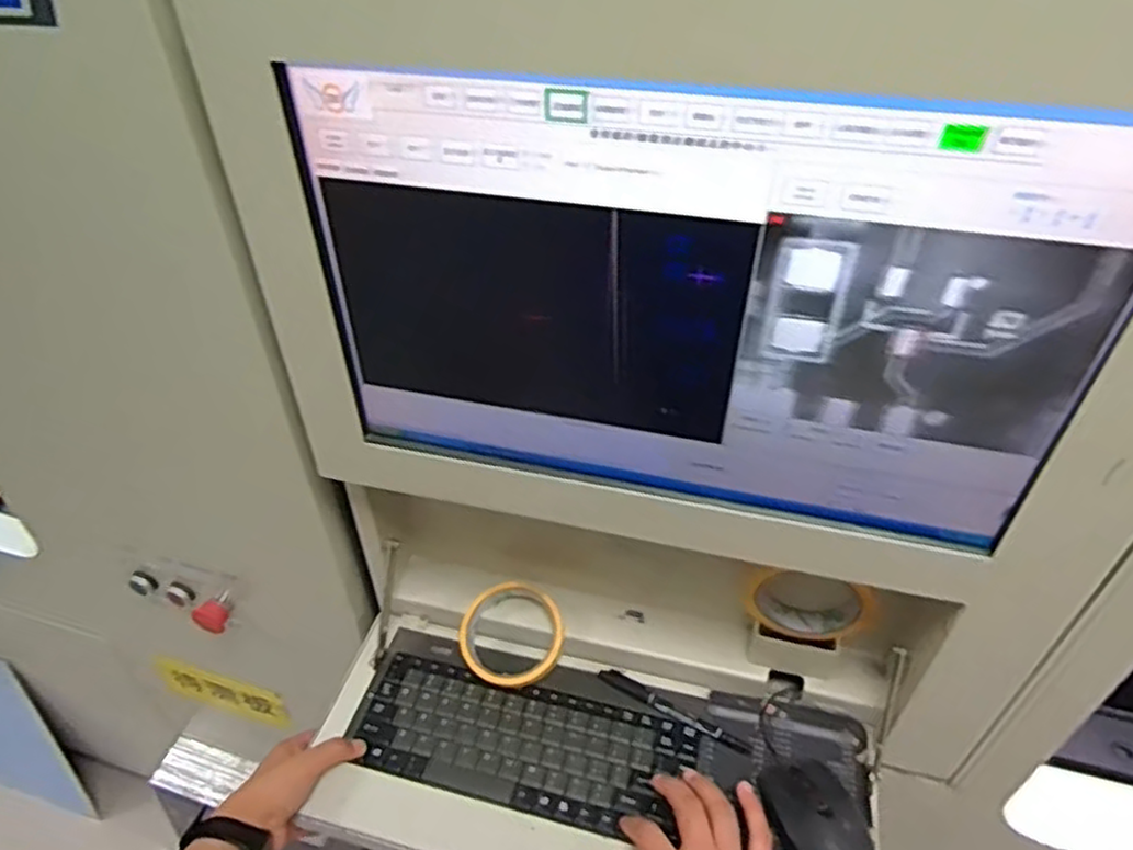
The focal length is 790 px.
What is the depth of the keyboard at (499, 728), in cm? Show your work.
Endpoints: (352, 719), (673, 827)
True span ≈ 28.1 cm
Span in pixels = √((673 - 352)² + (827 - 719)²) = 339 px
Depth = focal length · true span / span in pixels = 790 · 28.1 / 339 = 65.5 cm
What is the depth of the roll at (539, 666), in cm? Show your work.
Endpoints: (457, 634), (565, 634)
True span ≈ 9.7 cm
Span in pixels = 565 - 457 = 108 px
Depth = focal length · true span / span in pixels = 790 · 9.7 / 108 = 71.0 cm
